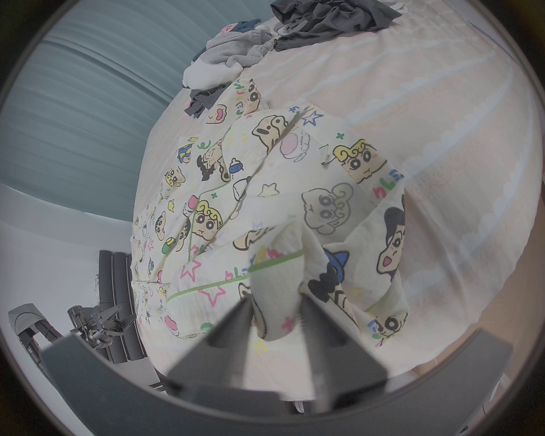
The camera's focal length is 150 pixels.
In this image, the spot at (163, 295) is behind the spot at (205, 323) by roughly 8.3 centimeters.
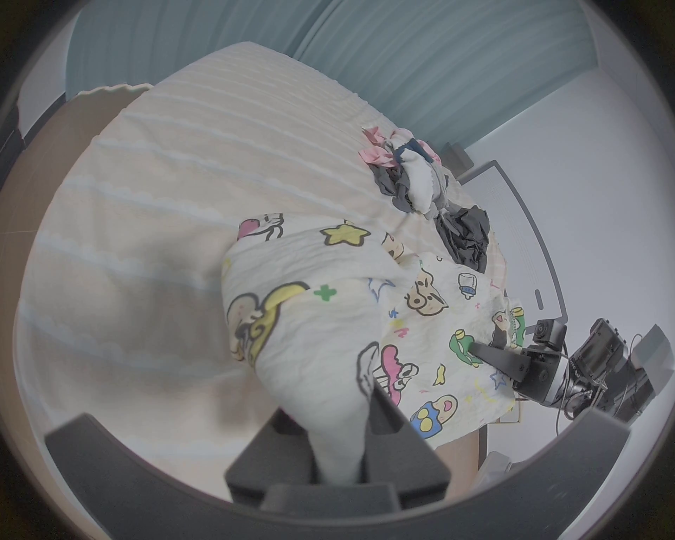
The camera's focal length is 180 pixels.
In this image, the spot at (360, 137) is behind the spot at (410, 233) by roughly 7.3 centimeters.
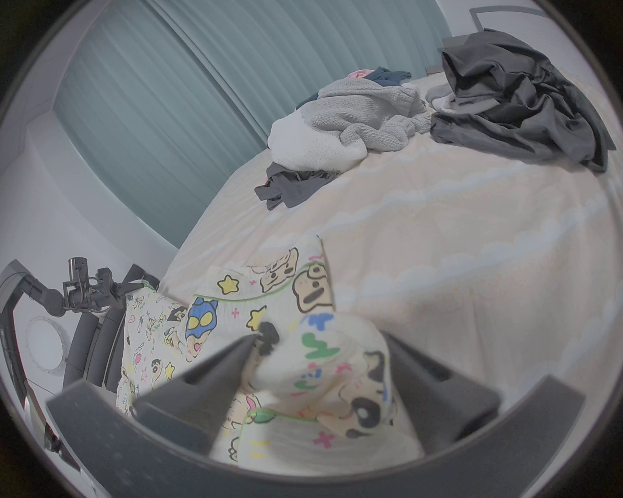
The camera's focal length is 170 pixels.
In this image, the spot at (343, 216) is behind the spot at (446, 227) by roughly 6.3 centimeters.
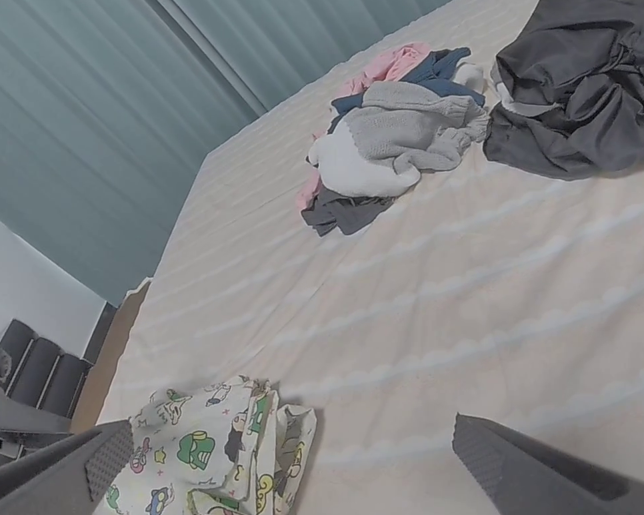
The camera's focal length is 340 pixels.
In this image, the spot at (144, 263) is behind the spot at (352, 156) by roughly 149.2 centimeters.
